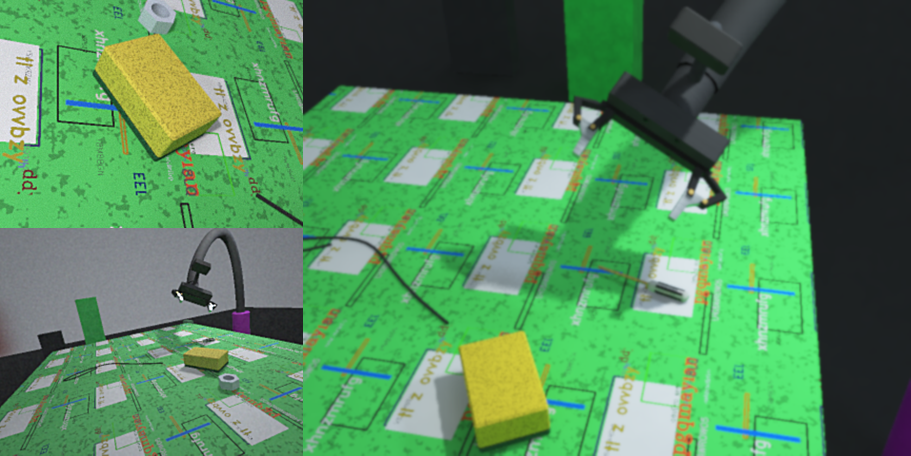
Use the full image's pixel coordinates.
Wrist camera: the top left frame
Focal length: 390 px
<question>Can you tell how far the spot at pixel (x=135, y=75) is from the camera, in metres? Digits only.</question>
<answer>0.301</answer>
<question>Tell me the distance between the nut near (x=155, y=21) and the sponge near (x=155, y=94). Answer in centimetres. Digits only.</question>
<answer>11.2</answer>
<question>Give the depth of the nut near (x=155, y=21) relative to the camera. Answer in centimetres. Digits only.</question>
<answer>38.2</answer>
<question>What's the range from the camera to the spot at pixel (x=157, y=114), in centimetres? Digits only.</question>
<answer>28.8</answer>
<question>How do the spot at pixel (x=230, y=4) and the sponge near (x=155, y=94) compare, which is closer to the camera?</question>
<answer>sponge near (x=155, y=94)</answer>
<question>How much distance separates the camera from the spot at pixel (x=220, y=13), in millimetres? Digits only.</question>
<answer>467</answer>
